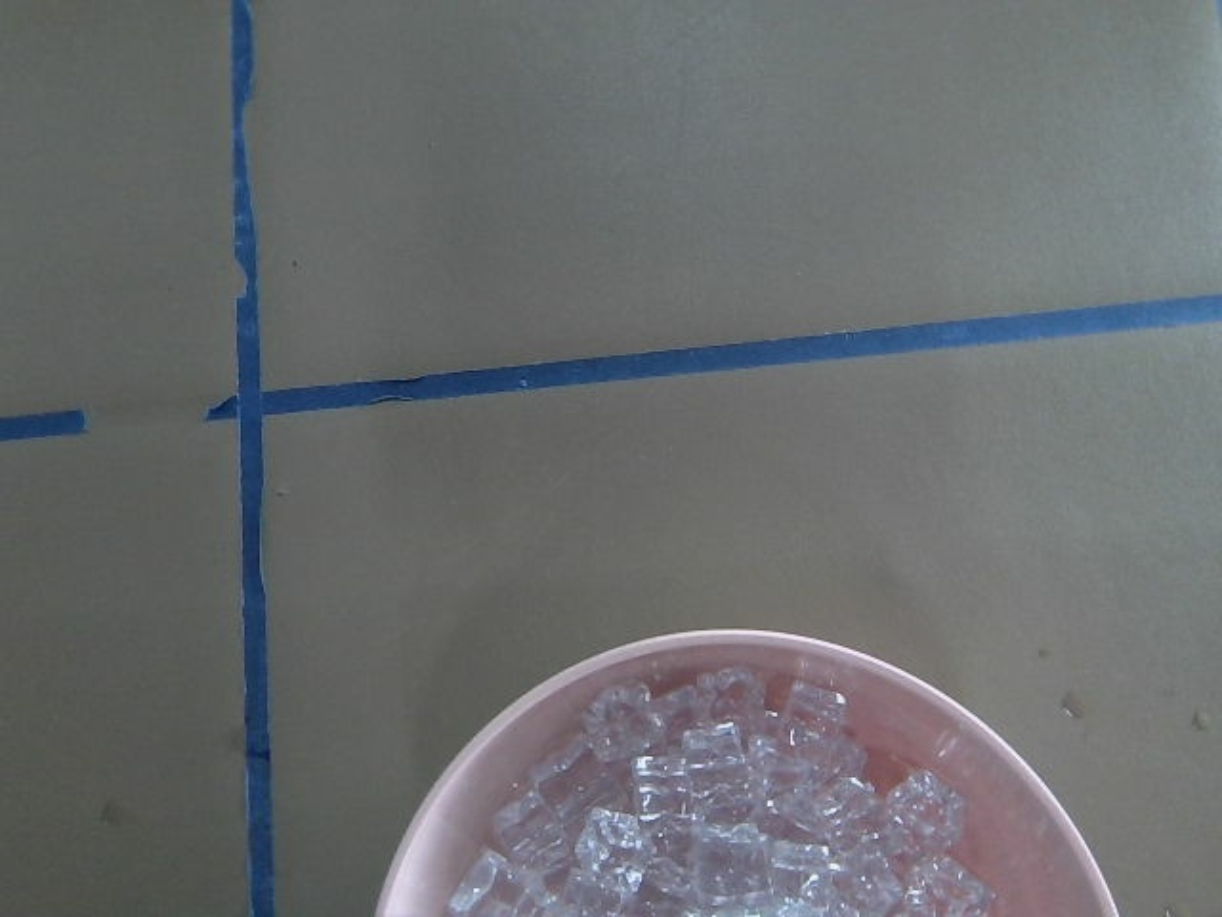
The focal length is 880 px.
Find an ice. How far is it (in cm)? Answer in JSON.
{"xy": [621, 725], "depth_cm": 29.2}
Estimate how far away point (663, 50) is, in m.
0.365
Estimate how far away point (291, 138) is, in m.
0.376
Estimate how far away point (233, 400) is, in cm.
36.6
